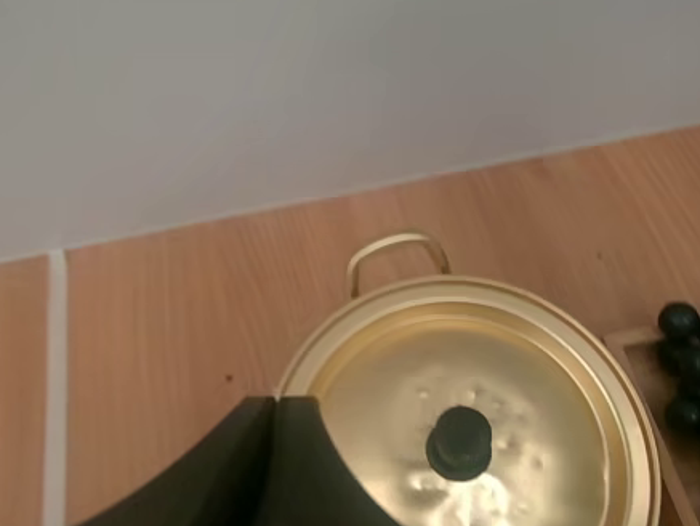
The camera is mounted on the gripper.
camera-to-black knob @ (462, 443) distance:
25 cm.
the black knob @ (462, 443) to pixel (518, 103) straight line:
24 cm.
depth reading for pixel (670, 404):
32 cm.
